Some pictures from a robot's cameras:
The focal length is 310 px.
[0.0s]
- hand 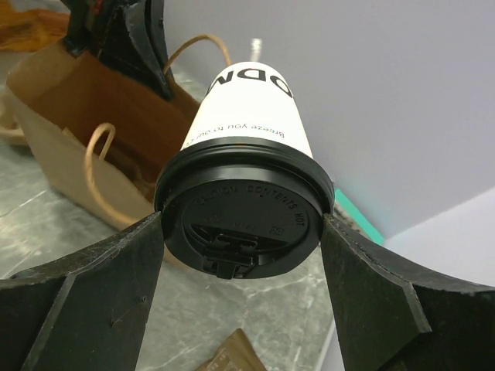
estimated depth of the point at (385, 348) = 74 mm
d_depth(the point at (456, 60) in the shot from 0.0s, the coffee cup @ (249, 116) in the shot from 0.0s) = 396 mm
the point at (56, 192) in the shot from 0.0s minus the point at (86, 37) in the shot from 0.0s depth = 282 mm
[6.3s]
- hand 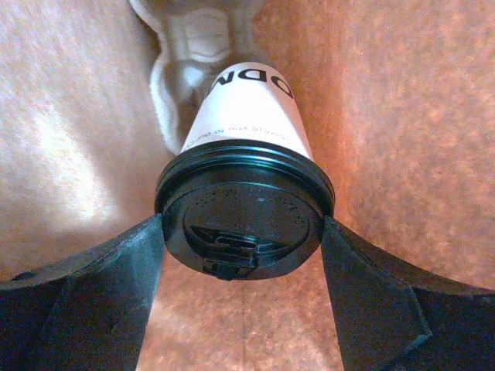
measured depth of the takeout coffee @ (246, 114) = 151 mm
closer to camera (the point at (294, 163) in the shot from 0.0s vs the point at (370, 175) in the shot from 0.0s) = the point at (294, 163) in the shot from 0.0s
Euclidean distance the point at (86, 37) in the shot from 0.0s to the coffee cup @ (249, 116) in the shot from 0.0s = 211 mm
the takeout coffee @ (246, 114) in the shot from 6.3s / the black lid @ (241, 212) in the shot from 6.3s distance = 51 mm
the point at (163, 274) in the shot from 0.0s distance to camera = 560 mm
